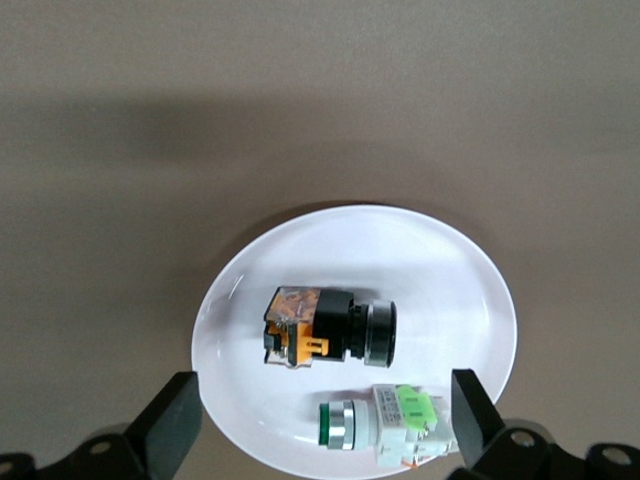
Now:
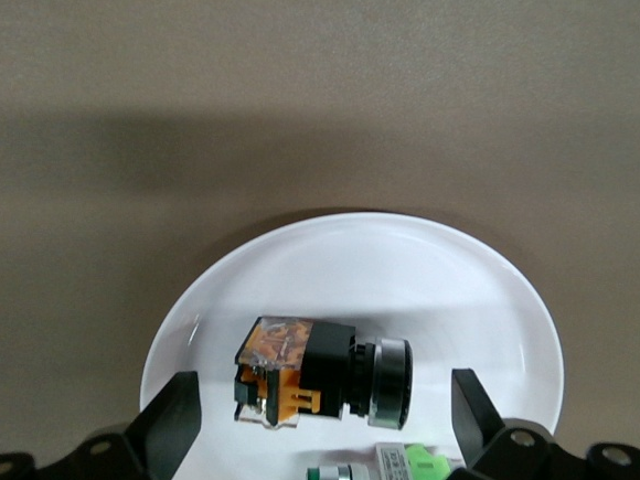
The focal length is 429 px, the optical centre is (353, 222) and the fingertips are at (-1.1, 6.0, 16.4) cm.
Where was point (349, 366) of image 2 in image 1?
[349, 321]
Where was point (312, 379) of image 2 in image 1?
[322, 330]
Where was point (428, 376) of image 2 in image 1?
[411, 326]
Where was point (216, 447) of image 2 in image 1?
[248, 388]
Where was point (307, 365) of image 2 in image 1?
[317, 321]
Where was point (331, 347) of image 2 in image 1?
[335, 307]
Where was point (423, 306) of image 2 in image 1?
[405, 273]
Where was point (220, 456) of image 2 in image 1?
[251, 396]
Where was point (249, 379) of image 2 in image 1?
[275, 331]
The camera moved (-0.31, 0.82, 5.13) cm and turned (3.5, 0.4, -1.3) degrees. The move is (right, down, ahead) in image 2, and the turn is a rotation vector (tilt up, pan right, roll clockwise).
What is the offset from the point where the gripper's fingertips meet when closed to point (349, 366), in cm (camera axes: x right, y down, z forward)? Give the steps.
Same point in image 1: (349, 321)
Lens distortion: small, but the shift is too small to rely on once the turn is undone
Depth by eye ≈ 16.0 cm
Right of the camera = (x - centre x) * depth / focal length = (349 - 353) * 16.0 / 429 = -0.1 cm
Down from the camera = (y - centre y) * depth / focal length = (366 - 222) * 16.0 / 429 = 5.4 cm
Offset = (right, down, depth) - fingertips = (-0.1, 5.4, 16.0) - (-1.1, 6.0, 16.4) = (1.0, -0.6, -0.4) cm
Would the fingertips close on that exact spot? yes
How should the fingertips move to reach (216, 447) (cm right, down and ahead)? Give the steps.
Same point in image 1: (248, 388)
Lens distortion: small, but the shift is too small to rely on once the turn is undone
Depth by eye ≈ 20.0 cm
Right of the camera = (x - centre x) * depth / focal length = (216 - 353) * 20.0 / 429 = -6.4 cm
Down from the camera = (y - centre y) * depth / focal length = (447 - 222) * 20.0 / 429 = 10.5 cm
Offset = (right, down, depth) - fingertips = (-6.4, 10.5, 20.0) - (-1.1, 6.0, 16.4) = (-5.3, 4.5, 3.6) cm
Would the fingertips close on that exact spot? no
